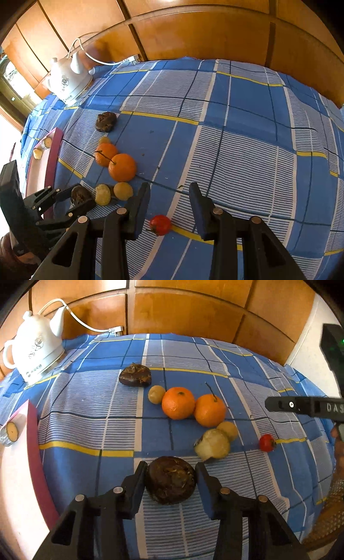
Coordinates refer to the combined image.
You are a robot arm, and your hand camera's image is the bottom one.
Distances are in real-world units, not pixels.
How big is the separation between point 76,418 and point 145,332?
1.213ft

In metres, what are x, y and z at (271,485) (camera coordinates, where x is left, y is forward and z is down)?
(-0.135, 0.128, 0.074)

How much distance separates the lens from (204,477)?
0.094 m

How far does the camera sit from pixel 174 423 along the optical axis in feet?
0.532

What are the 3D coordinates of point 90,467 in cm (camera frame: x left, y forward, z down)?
(8.1, 11.3, 3.8)

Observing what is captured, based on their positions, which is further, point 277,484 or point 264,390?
point 264,390

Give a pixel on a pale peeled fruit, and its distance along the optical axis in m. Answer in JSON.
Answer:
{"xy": [213, 445], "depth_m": 0.124}

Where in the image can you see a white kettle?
(36, 351)

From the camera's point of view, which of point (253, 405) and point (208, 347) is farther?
point (208, 347)

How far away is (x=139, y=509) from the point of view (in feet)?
0.338

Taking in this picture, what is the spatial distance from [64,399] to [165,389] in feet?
0.525

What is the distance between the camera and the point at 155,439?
0.147 metres

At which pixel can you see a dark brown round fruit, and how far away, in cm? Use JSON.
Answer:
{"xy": [171, 482], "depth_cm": 9.9}

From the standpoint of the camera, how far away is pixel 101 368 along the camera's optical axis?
20.0cm

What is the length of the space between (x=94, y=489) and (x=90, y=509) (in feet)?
0.159

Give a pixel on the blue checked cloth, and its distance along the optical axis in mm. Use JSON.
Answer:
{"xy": [86, 413], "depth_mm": 147}

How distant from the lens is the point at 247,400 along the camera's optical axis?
0.210 m

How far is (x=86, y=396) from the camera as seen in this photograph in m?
0.163

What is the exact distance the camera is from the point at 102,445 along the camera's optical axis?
5.18 inches

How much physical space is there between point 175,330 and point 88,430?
410 mm

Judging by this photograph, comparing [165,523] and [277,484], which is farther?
[277,484]
